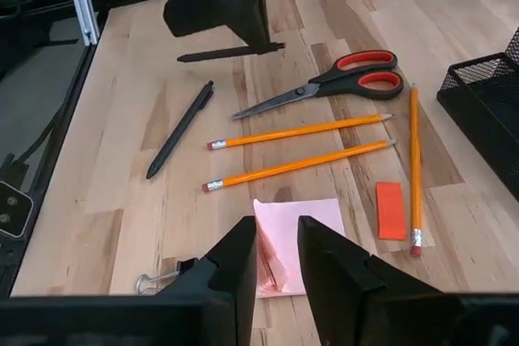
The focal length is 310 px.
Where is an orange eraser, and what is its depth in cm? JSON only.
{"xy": [390, 202], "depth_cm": 25.8}
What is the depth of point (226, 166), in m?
0.312
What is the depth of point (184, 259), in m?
0.263
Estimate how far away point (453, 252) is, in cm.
23.1
